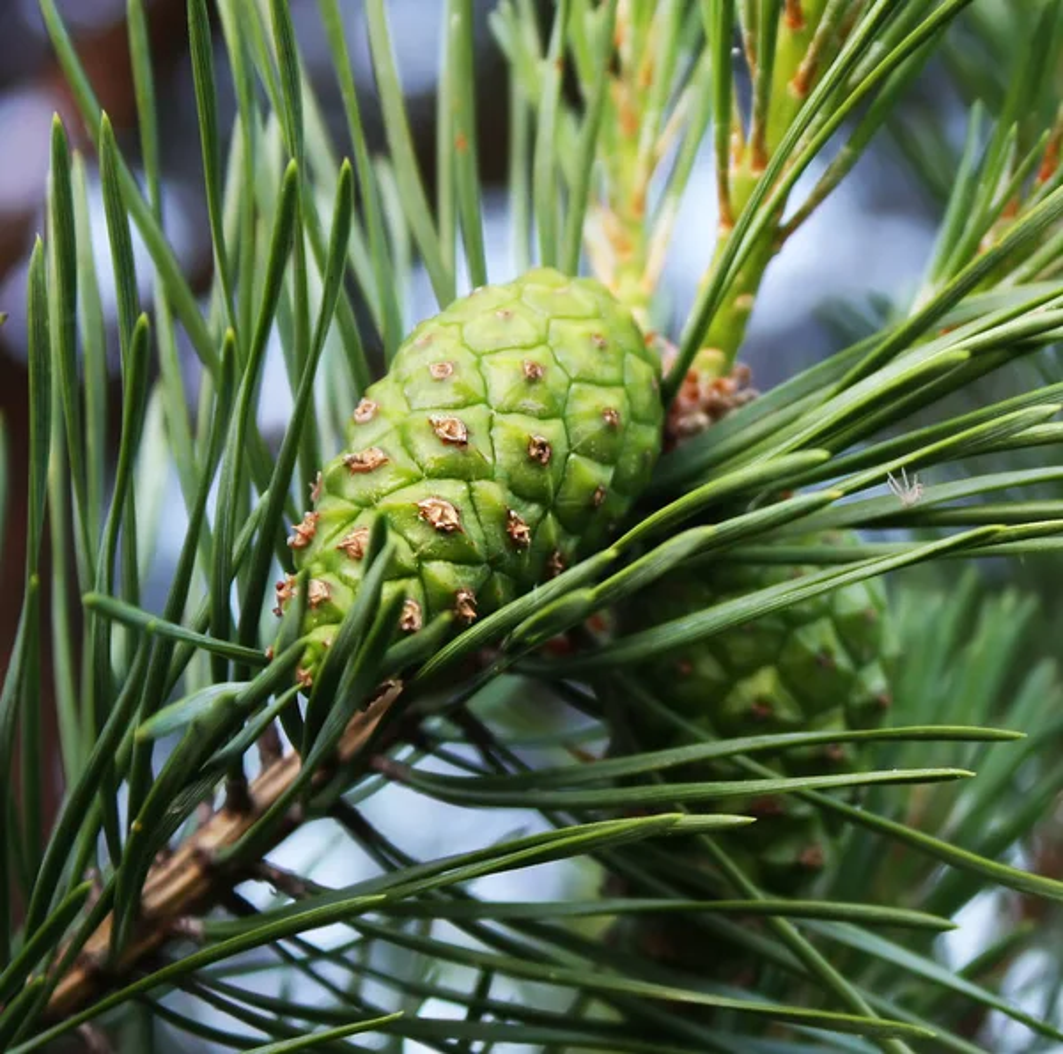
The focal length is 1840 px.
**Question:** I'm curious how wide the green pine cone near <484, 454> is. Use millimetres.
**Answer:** 21 mm wide.

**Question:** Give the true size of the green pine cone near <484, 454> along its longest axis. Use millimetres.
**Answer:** It comes to about 38 mm.

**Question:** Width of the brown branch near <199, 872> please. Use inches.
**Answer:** Close to 0.2 in.

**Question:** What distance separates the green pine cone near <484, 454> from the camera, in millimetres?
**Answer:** Roughly 140 mm.

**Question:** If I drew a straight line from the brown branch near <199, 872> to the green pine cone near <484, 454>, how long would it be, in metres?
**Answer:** Just about 0.045 m.

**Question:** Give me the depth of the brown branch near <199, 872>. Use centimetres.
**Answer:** Its depth is about 15.5 cm.

